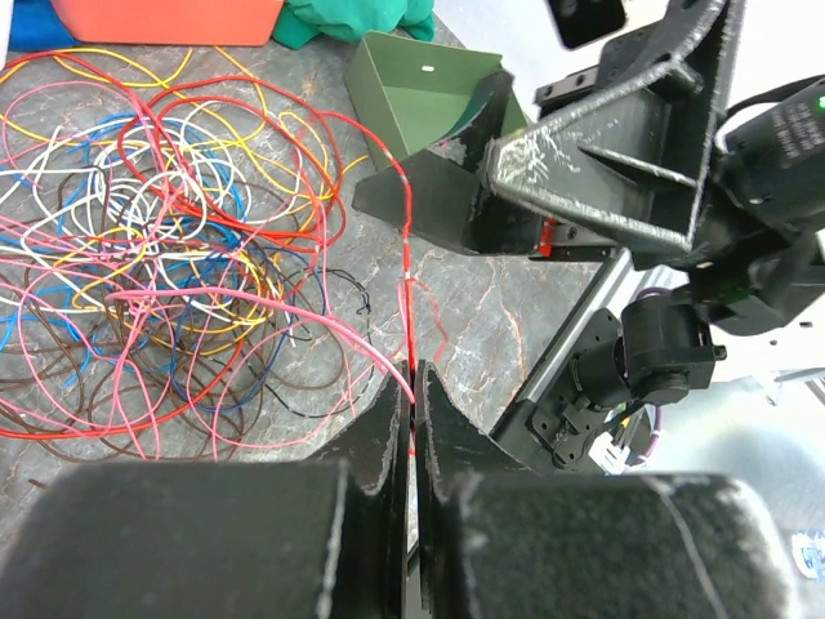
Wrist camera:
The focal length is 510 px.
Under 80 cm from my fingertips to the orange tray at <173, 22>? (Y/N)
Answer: Y
